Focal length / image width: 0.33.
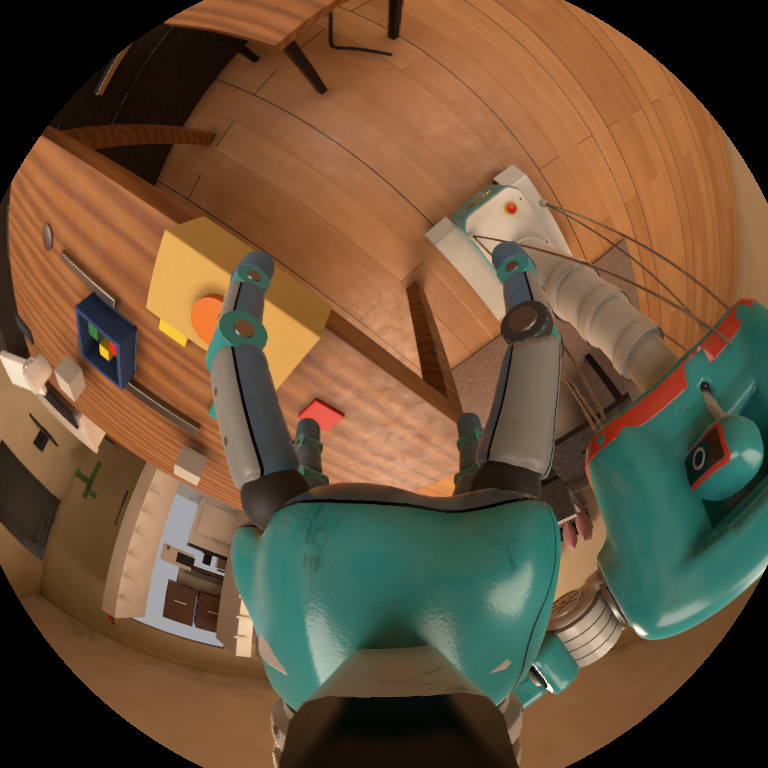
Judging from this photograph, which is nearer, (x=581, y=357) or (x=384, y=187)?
(x=384, y=187)

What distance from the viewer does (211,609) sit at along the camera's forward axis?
2.00 m

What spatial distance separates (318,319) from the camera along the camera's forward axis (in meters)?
0.21

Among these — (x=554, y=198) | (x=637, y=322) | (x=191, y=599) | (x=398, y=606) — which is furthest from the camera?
(x=191, y=599)

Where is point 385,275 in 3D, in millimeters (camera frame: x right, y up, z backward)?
(6, 442, -978)

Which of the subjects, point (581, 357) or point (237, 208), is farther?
point (581, 357)

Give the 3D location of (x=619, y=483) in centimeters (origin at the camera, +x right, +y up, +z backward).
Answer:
(25.9, -11.0, -18.1)

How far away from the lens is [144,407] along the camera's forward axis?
14.25 inches

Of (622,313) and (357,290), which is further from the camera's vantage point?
(357,290)

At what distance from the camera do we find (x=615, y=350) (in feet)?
1.05

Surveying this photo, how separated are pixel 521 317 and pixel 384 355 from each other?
0.27 m

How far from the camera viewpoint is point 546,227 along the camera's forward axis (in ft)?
2.23

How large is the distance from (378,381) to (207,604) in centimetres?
434.8

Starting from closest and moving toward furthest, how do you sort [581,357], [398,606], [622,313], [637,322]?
[398,606]
[637,322]
[622,313]
[581,357]

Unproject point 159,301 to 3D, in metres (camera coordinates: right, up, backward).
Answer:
(-0.210, 0.077, -0.165)

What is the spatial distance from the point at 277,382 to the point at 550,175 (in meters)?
1.19

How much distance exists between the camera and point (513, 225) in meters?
0.61

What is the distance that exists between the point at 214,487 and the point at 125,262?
2.145 feet

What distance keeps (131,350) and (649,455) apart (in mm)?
699

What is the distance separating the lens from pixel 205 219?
0.17 m

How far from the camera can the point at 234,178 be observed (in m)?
0.65

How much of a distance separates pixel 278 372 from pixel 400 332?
984 millimetres

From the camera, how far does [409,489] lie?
53.6 centimetres
